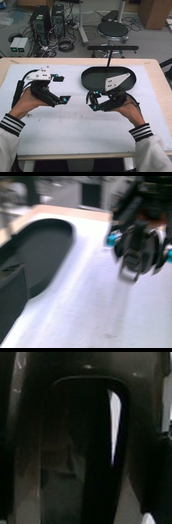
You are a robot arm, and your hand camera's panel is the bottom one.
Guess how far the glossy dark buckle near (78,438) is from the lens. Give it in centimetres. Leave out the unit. 8.7
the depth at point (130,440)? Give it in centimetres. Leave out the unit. 8.5
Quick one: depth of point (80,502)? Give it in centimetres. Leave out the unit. 9.4
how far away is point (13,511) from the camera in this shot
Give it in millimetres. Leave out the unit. 88
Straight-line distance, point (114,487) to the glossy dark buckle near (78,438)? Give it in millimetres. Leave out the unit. 16
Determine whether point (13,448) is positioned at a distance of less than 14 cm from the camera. Yes.
